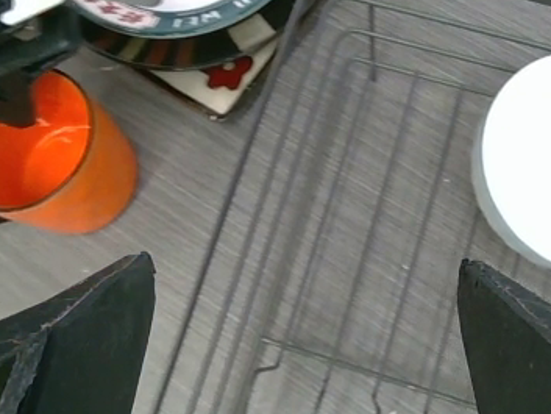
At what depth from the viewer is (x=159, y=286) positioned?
0.407 m

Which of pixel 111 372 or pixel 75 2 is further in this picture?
pixel 75 2

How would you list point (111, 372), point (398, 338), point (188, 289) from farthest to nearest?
point (188, 289), point (398, 338), point (111, 372)

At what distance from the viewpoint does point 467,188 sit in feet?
1.297

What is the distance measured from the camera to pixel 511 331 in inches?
4.23

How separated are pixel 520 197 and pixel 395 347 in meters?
0.130

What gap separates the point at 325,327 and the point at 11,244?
0.724 feet

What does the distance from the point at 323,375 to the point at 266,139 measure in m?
0.161

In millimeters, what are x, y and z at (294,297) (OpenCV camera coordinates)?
(12, 58, 394)

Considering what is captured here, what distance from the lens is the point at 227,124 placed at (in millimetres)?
427

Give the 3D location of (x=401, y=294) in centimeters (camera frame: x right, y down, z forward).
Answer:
(8.1, 5.6, 38.5)

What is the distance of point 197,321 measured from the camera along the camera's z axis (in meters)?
0.400

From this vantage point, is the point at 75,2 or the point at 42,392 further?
the point at 75,2

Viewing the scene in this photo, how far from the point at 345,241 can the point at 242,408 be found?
0.404ft

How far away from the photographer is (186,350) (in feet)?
1.301

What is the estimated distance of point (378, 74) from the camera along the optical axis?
42.2 cm

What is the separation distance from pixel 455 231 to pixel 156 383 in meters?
0.214

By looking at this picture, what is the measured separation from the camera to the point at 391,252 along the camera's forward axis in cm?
39.3

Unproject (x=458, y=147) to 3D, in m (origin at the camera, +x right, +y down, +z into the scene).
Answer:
(0.123, -0.040, 0.403)

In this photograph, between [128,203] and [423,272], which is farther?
[128,203]

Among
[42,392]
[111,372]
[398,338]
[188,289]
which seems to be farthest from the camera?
[188,289]

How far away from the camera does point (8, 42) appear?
0.281 m

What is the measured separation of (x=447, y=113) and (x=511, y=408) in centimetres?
32.6
